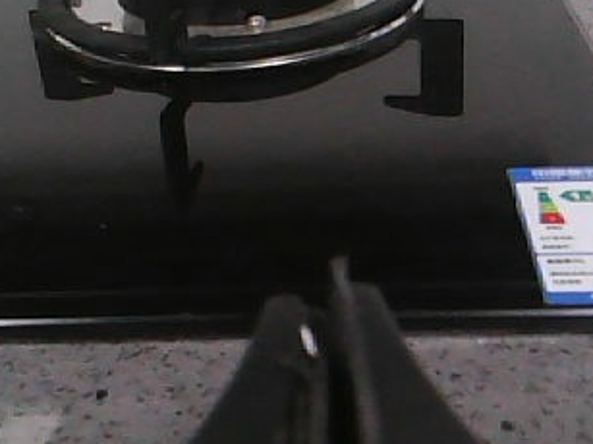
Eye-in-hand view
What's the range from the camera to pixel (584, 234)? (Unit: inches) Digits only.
10.3

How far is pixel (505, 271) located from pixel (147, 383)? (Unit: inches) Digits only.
3.7

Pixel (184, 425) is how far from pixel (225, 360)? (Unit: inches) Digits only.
0.9

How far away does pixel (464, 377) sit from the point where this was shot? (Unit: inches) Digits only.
9.0

